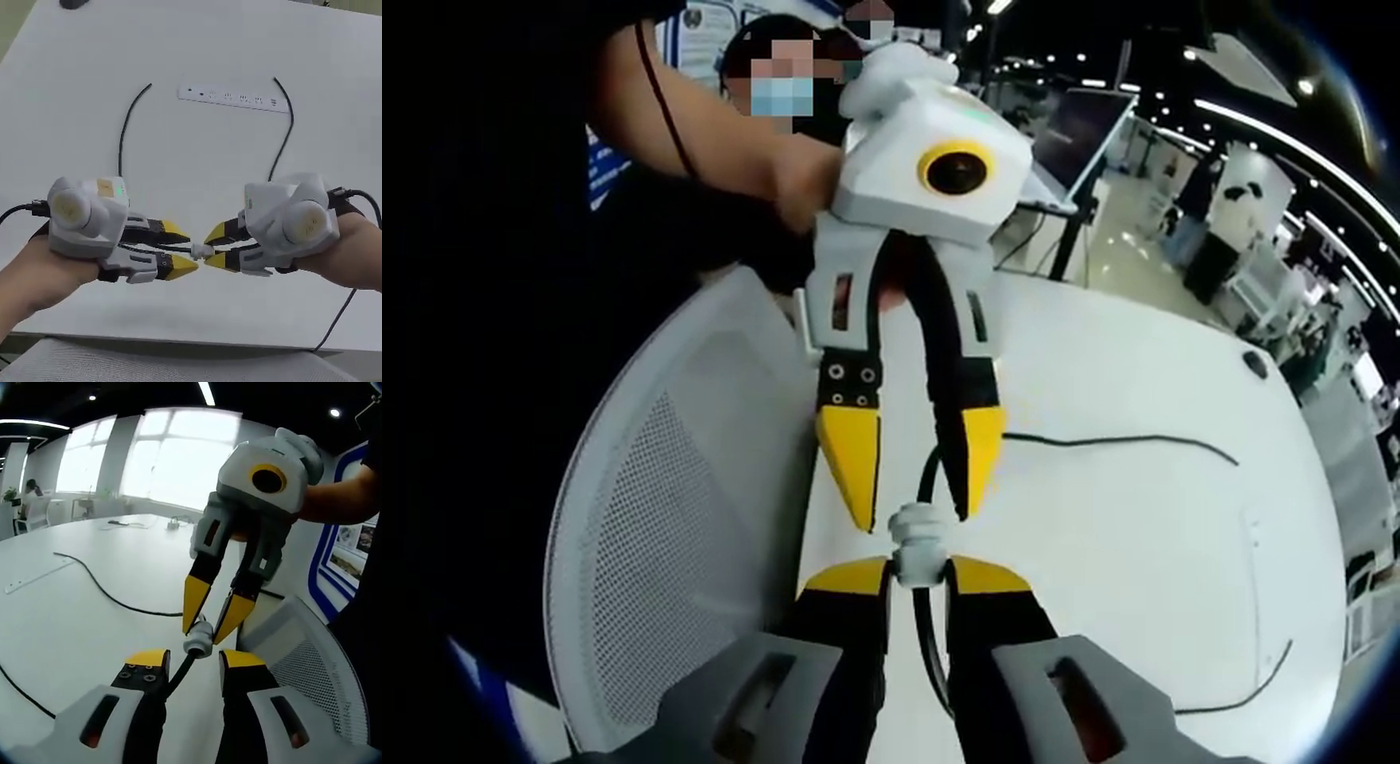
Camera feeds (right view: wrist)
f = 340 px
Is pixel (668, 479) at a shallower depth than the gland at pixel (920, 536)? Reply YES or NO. NO
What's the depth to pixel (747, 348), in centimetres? Depth: 27.3 centimetres.
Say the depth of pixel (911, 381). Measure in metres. 0.380 metres.
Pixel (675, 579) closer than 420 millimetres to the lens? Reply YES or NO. YES
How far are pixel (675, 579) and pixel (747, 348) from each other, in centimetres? It comes to 20.2 centimetres.
